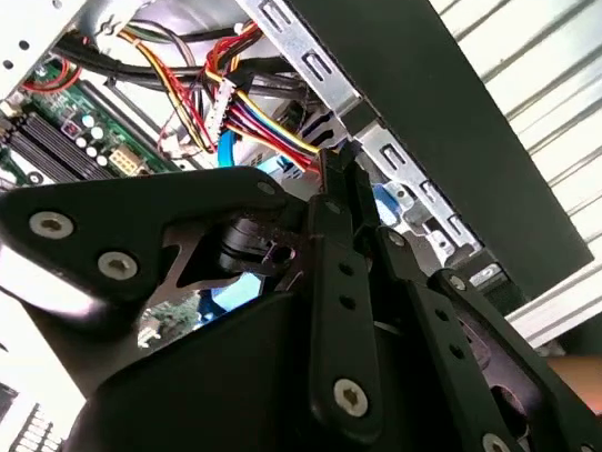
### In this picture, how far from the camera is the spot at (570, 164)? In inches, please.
The camera is 14.4in from the spot at (570, 164).

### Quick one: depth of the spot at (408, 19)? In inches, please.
Around 5.6in.

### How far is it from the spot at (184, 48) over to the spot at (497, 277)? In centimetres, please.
Looks like 23.2cm.

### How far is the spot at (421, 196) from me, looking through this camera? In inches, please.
The camera is 7.2in from the spot at (421, 196).

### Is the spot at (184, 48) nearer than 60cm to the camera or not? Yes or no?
Yes.

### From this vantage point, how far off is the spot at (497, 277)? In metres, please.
It's about 0.207m away.

